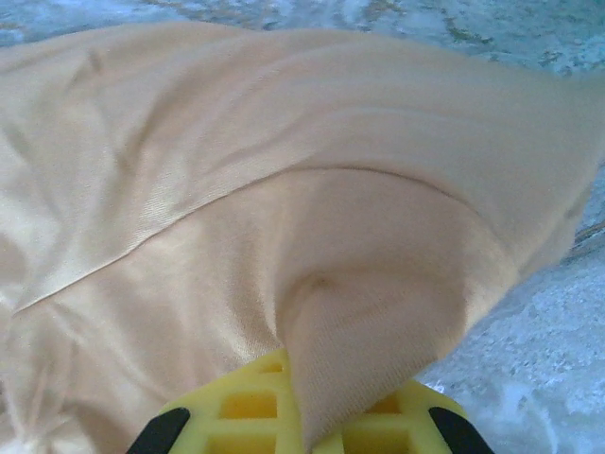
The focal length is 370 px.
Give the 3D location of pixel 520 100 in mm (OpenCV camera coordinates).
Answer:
(74, -43, 125)

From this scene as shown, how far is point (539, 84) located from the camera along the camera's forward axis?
0.125 meters

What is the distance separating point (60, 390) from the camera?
0.141m

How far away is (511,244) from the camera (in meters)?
0.126

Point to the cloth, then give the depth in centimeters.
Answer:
[359,379], 6.5 centimeters

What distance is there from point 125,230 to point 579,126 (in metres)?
0.164

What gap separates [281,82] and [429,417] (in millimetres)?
107

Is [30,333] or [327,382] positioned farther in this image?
[30,333]

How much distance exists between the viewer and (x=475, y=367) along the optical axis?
13.8cm

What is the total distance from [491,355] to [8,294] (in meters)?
0.185

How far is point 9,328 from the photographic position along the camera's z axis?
0.463ft

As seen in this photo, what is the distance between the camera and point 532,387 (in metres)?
0.138

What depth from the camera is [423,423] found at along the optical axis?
6.1 centimetres

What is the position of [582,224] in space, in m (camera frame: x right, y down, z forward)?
(0.100, -0.001, 0.130)

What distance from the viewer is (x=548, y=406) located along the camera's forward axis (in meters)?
0.138

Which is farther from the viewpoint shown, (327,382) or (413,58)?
(413,58)

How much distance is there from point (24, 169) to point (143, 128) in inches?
1.92
